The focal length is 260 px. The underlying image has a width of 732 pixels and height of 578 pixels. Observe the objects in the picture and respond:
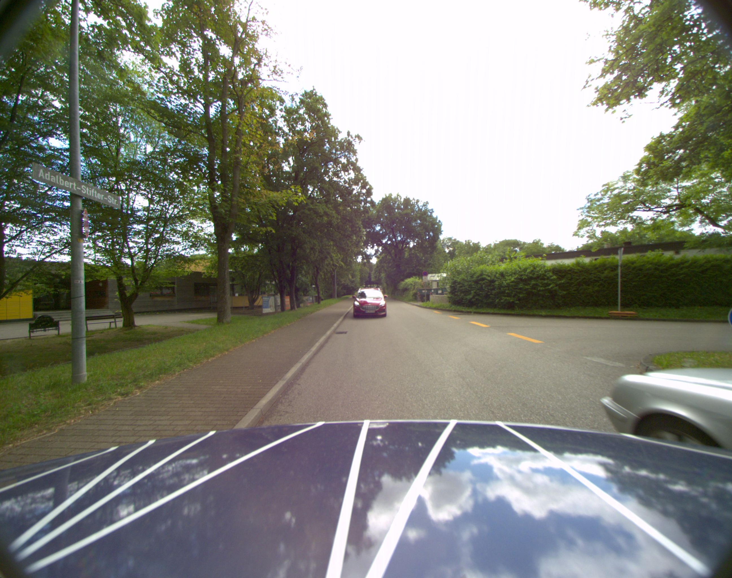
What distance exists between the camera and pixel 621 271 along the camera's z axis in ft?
37.9

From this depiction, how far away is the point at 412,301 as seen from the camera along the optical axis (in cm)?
2847

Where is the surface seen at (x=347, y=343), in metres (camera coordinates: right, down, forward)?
(-0.64, 1.63, 8.13)

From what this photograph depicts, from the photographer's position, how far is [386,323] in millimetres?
12305

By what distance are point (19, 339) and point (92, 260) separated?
476 centimetres

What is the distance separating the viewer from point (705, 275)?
10.8 metres

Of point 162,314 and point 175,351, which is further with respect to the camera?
point 162,314

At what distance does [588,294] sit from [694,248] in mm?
10620

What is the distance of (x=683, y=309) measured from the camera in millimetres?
11250

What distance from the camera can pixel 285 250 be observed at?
52.8 ft

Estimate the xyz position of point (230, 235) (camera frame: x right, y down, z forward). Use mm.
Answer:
(-5217, -2134, 9770)

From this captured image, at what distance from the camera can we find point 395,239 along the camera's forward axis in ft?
159

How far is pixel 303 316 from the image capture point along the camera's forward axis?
1396cm

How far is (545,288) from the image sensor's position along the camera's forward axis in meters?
13.1

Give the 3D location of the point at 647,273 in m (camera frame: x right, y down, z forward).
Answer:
(12.58, -0.83, 11.53)

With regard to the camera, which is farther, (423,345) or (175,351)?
(423,345)

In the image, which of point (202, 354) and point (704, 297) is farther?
point (704, 297)

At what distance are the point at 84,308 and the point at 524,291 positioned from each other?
33.0 metres

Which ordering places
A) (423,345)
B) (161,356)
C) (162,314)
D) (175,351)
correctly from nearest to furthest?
(161,356) → (175,351) → (423,345) → (162,314)

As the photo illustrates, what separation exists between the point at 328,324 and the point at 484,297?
9.71 metres

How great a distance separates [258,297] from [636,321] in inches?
1309

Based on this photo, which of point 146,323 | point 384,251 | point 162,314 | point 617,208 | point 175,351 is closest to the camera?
point 175,351

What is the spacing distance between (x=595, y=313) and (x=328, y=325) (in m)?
12.6
